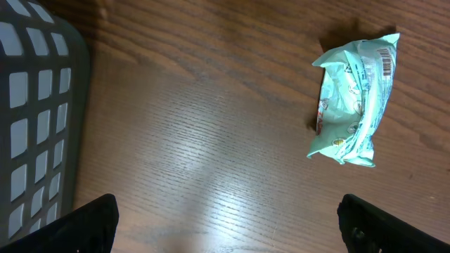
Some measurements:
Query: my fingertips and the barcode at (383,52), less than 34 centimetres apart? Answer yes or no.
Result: Yes.
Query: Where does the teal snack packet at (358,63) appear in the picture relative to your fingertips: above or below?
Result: Above.
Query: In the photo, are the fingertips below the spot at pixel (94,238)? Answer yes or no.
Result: No.
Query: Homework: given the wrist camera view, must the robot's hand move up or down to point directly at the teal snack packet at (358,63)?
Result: up
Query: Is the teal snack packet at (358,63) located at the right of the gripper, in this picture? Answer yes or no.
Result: Yes.
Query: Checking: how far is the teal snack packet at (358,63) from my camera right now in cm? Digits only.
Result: 18.2
